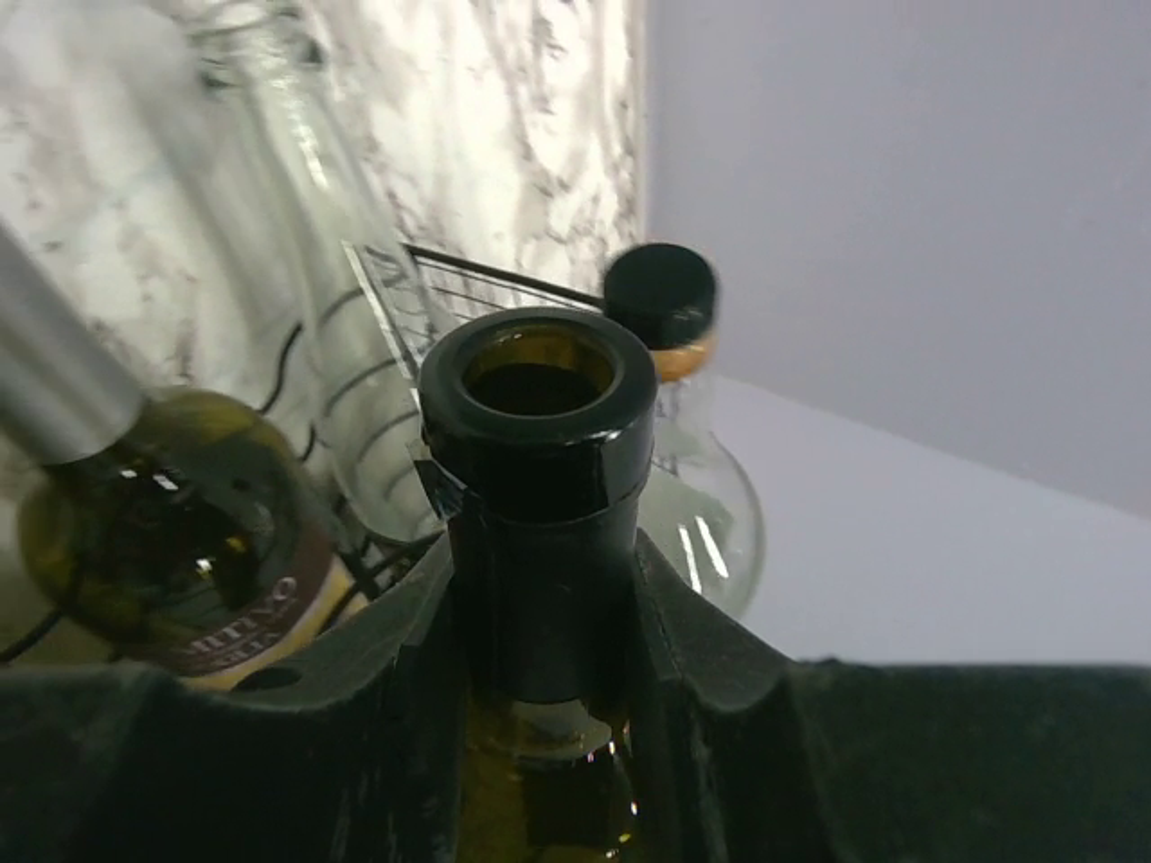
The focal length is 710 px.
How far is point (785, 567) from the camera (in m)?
0.54
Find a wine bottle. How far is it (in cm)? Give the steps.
Location: (173, 531)
Edge pixels: (45, 590), (189, 390)
Span in pixels = √((189 − 45)² + (590 − 390)²) = 246 px
Real span ≈ 6.2 cm
Distance from the camera = focal length × real span ÷ span in pixels = 710 × 6.2 ÷ 246 = 17.9 cm
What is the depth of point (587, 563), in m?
0.10
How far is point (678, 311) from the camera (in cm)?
16.4
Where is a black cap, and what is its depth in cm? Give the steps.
Location: (660, 286)
Edge pixels: (603, 296), (714, 296)
Span in pixels = 714 − 603 = 111 px
Real span ≈ 2.6 cm
Distance from the camera = focal length × real span ÷ span in pixels = 710 × 2.6 ÷ 111 = 16.6 cm
